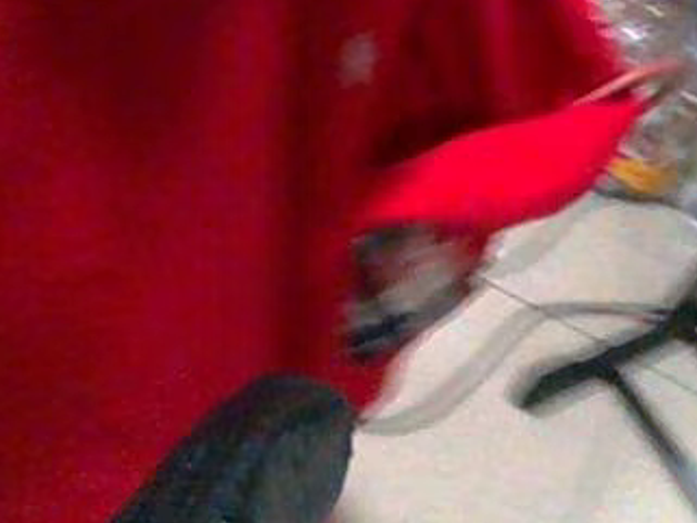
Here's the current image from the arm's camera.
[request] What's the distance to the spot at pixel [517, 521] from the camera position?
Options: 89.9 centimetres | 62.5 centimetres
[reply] 89.9 centimetres
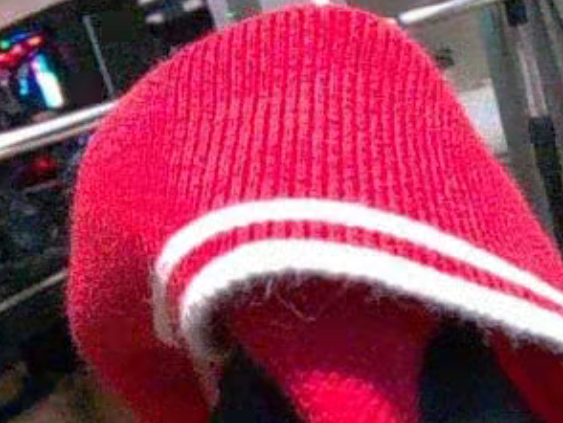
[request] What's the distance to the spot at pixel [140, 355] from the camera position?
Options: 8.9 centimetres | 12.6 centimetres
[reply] 8.9 centimetres
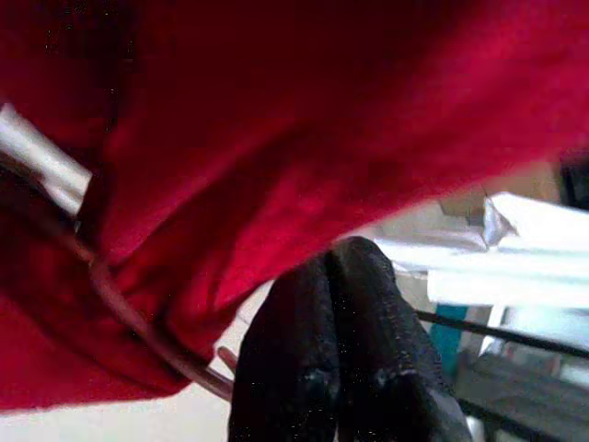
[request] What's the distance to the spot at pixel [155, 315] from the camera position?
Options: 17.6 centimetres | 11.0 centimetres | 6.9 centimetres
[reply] 11.0 centimetres
